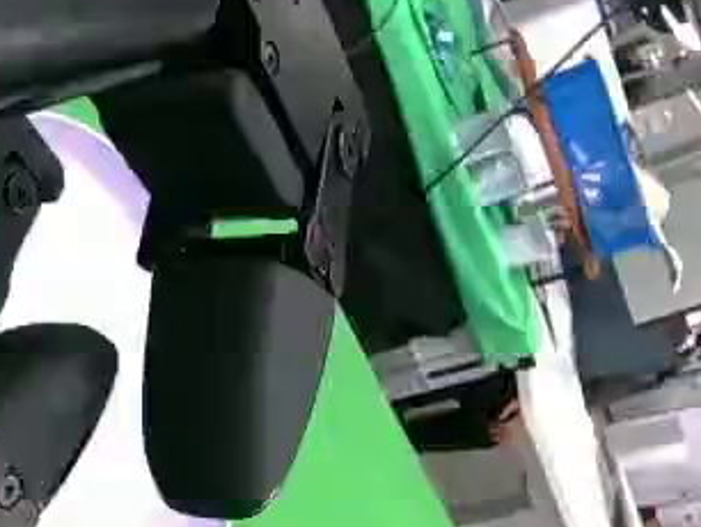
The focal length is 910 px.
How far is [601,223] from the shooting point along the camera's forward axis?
107.4 cm

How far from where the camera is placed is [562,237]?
3.576 feet

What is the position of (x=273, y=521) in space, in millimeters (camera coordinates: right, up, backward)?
(-42, -142, -491)

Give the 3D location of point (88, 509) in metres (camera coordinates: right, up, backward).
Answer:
(-0.098, -0.093, -0.327)

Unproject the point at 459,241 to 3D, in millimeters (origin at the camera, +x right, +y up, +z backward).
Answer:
(115, 23, -1004)

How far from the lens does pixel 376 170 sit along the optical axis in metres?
0.99

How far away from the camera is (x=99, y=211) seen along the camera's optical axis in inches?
15.79

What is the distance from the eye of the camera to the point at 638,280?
1.31m

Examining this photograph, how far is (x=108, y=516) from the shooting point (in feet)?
1.11

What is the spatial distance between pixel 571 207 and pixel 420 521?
449mm

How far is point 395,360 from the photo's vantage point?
108.2cm

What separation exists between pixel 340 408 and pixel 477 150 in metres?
0.46

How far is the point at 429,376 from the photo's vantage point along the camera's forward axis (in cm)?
108.3

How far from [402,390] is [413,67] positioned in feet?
1.26

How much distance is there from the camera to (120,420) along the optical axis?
0.37 m
